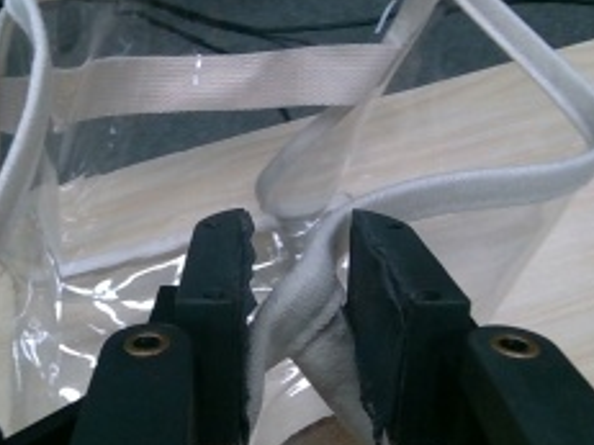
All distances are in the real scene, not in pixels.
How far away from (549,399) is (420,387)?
20 mm

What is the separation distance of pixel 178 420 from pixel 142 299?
0.850 ft

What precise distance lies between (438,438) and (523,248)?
249 millimetres

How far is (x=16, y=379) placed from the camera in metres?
0.284

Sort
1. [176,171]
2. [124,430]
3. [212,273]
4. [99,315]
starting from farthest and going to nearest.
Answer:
1. [176,171]
2. [99,315]
3. [212,273]
4. [124,430]

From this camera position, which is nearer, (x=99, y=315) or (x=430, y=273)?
(x=430, y=273)

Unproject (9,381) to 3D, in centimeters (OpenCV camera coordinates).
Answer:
(-15.4, 8.5, 28.5)

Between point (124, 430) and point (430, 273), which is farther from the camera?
point (430, 273)

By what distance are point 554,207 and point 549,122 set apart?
62mm

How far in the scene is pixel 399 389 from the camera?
8.1 centimetres

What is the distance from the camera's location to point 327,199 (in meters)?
0.333

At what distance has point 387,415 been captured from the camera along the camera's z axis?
8.4cm

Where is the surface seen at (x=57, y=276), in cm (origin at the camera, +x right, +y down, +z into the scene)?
(-13.9, 3.1, 31.4)

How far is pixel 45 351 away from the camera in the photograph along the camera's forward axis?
29.1 cm

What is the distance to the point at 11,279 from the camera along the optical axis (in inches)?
12.36

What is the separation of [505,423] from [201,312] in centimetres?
4.0

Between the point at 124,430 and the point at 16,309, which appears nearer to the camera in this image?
the point at 124,430

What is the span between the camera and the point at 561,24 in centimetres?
123.3

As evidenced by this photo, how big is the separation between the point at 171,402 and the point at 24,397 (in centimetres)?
26.4

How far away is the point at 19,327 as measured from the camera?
29.8 cm

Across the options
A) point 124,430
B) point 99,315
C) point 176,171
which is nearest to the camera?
point 124,430

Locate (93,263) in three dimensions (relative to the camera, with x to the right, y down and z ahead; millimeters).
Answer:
(-119, 24, 317)

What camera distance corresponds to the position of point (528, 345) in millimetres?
74
